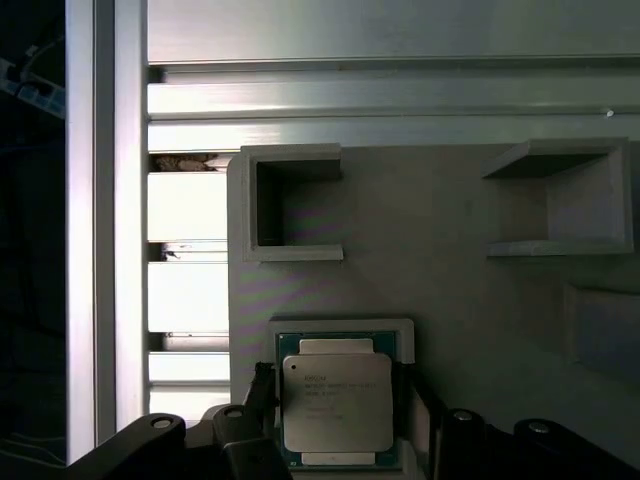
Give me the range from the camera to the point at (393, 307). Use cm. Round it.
Its depth is about 17 centimetres.
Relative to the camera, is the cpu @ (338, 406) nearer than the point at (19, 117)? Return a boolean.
true
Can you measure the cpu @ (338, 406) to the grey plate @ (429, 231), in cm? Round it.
I'd say 8 centimetres.
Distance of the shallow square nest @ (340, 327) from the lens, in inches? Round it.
It's 6 inches away.
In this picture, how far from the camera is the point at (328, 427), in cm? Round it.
That's 15 centimetres.
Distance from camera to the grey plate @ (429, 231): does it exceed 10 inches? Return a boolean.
false
